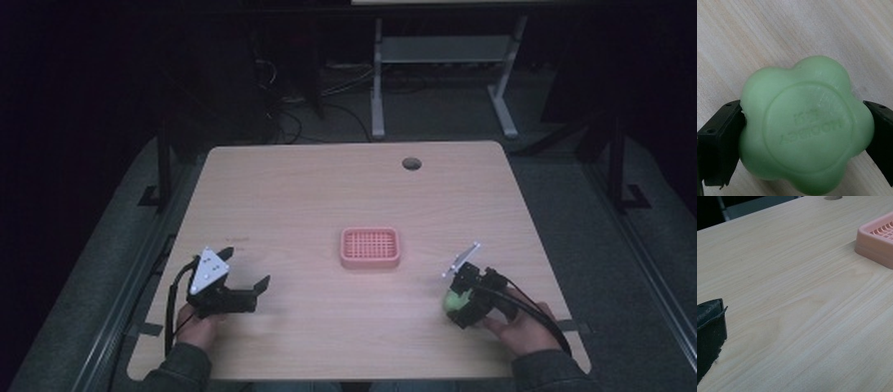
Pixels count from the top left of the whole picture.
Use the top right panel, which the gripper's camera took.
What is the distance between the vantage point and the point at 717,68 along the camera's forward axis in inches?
4.03

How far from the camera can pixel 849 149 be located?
6.7 centimetres

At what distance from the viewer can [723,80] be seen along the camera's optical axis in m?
0.103

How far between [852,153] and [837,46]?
0.068m

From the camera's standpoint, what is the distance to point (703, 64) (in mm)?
101

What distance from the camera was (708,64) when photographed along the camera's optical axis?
10.2 centimetres

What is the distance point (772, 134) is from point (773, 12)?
7.8 cm

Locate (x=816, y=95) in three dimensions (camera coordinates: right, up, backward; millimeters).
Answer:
(8, 1, -64)

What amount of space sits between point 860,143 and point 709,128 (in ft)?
0.189

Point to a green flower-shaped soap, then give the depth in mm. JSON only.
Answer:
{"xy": [806, 124], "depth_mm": 63}

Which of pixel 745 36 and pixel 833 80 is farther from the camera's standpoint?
pixel 745 36

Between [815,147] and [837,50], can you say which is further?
[837,50]

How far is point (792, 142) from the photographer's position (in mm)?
63

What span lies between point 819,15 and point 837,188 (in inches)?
4.30

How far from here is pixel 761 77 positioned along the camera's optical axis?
0.068 metres

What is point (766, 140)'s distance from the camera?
6.2 centimetres

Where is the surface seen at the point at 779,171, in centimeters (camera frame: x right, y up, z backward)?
(-0.6, -2.7, -6.4)
